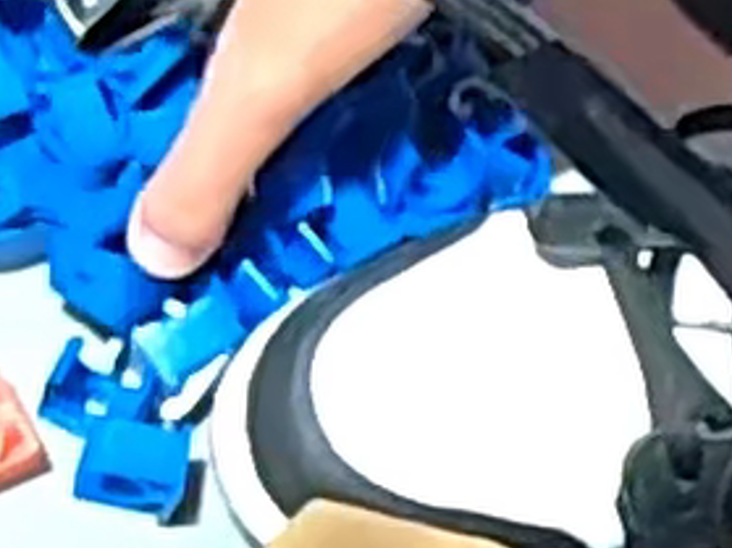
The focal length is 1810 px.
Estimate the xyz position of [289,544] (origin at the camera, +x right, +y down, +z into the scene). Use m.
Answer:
(-0.016, 0.059, 0.391)

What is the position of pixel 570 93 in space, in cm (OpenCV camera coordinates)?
(2.1, -1.9, 19.4)

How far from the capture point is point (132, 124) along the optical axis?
1.461ft

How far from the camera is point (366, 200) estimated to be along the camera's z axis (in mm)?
449

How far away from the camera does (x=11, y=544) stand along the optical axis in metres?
0.42

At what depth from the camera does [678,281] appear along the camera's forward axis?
0.41 m

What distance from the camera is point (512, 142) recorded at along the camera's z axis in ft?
1.56

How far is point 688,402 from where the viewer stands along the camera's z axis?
1.338ft

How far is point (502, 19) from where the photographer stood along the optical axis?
0.623 ft

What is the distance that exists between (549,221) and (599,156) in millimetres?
247

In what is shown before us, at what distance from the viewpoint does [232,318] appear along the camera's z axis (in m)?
0.43

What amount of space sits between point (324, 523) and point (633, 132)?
8.33 inches

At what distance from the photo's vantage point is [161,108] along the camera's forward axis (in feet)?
1.47

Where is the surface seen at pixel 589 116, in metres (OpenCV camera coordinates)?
(0.023, -0.017, 0.195)
